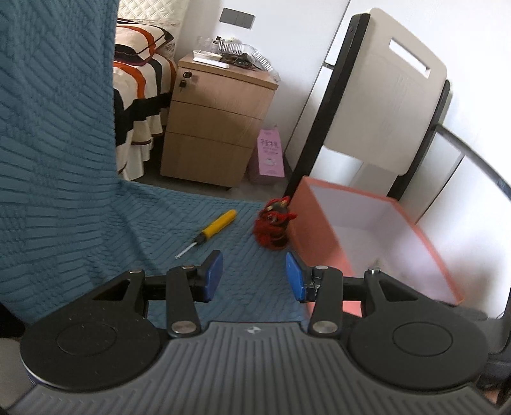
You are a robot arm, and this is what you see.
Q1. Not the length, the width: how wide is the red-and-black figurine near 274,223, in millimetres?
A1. My estimate is 58 millimetres.

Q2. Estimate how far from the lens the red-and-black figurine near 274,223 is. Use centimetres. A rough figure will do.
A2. 43 centimetres from the camera.

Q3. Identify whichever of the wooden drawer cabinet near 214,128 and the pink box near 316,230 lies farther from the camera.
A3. That's the wooden drawer cabinet.

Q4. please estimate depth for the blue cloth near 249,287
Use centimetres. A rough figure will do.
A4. The camera is 38 centimetres from the blue cloth near 249,287.

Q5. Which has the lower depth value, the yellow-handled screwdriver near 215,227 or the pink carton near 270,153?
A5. The yellow-handled screwdriver is in front.

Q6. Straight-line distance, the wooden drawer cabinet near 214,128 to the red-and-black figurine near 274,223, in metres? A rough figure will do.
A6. The distance is about 0.70 metres.

